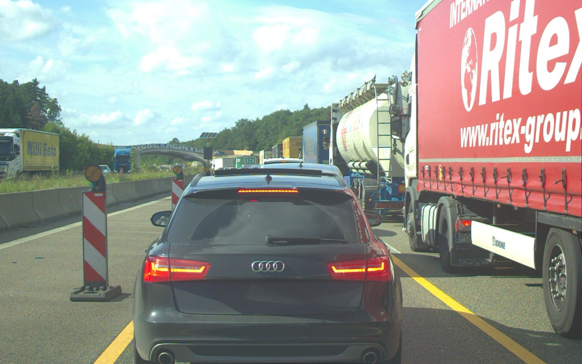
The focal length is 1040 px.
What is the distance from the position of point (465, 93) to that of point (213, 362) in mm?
7958

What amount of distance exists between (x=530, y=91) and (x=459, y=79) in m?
3.91

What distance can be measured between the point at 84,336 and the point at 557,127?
4.49m

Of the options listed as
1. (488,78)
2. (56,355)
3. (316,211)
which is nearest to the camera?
(316,211)

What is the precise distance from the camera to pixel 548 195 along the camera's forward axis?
372 inches

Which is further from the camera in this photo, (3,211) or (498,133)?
(3,211)

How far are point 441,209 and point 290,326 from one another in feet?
32.6

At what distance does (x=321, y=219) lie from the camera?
6.44 m

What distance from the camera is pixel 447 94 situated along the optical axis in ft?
48.9

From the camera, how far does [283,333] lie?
6337 mm

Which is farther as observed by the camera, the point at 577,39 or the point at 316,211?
the point at 577,39

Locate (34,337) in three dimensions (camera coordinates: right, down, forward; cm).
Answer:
(-225, 140, 917)

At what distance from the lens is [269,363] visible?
6362 mm

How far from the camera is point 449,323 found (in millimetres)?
10209

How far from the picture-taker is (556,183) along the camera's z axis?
29.3ft

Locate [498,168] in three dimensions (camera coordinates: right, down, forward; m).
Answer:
(2.31, -0.11, 11.47)

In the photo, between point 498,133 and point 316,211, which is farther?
point 498,133

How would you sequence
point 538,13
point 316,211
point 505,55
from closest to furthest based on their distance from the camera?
1. point 316,211
2. point 538,13
3. point 505,55

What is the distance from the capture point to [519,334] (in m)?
9.46

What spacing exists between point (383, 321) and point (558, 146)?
3.42m

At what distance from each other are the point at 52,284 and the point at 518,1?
21.8 feet

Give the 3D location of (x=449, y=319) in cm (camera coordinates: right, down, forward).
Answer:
(159, 139, 1028)

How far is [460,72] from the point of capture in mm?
13667
